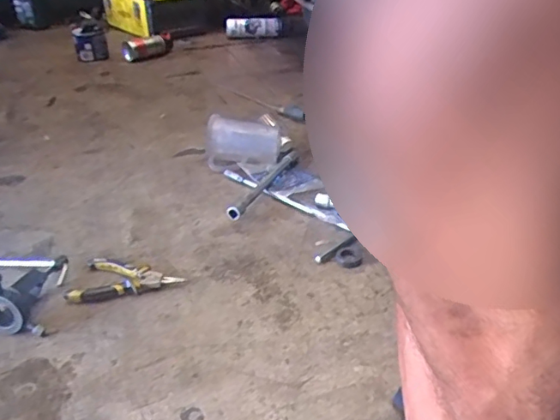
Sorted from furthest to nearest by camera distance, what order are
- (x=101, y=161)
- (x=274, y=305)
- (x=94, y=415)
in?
(x=101, y=161) > (x=274, y=305) > (x=94, y=415)

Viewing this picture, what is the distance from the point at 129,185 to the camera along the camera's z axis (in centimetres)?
104.8

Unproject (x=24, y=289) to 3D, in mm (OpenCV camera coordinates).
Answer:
(-333, 103, 704)

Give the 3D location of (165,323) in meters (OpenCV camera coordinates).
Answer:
(-0.144, 0.143, 0.680)

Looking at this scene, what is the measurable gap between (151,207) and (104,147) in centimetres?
33.1

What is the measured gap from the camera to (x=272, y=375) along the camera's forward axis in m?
0.597

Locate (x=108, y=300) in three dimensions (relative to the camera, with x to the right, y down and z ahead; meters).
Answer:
(-0.230, 0.121, 0.724)

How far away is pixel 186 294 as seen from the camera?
72.7 cm

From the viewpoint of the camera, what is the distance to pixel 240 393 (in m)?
0.577

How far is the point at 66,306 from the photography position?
72.2 cm

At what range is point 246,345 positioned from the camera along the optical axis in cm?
63.9

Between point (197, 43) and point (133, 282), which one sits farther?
point (197, 43)

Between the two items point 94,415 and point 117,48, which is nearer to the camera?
point 94,415

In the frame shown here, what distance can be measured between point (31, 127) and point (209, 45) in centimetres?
96.0

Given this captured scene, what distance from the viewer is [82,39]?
228.7 cm

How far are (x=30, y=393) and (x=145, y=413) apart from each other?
0.139 m

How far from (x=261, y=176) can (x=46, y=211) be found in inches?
15.33

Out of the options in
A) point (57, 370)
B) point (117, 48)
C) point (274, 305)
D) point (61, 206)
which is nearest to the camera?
point (57, 370)

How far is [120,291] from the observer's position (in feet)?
2.379

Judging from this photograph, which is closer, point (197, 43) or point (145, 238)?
point (145, 238)

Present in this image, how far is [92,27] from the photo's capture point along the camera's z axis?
2326 millimetres

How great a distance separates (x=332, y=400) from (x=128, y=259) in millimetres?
390

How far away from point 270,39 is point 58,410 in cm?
180.6
